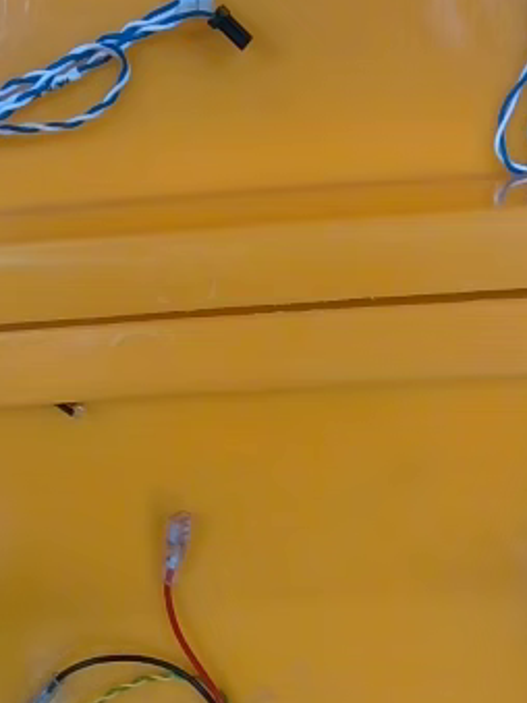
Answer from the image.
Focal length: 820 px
Where along the depth axis is the point at (x=413, y=409), counting from the camera, in inches? Tell me briefly.

It's 9.1 inches away.

Check: the point at (x=214, y=515) nearer than 4 inches to camera? Reply YES or NO.

NO

Compute the depth of the point at (x=351, y=260) in camera coordinates. In inches, please. Tell me briefly.

Maybe 6.2 inches.

Order the point at (x=303, y=301) and the point at (x=19, y=202) by distance to the camera: which is closest? Tell me briefly.

Going with the point at (x=303, y=301).

Can you tell how far the point at (x=362, y=185) is from the camera, in inches? Tell me briefly.

It's 8.6 inches away.

Need depth of the point at (x=210, y=173) from the camera. In inches, please. Tell me briefly.

I'd say 8.6 inches.

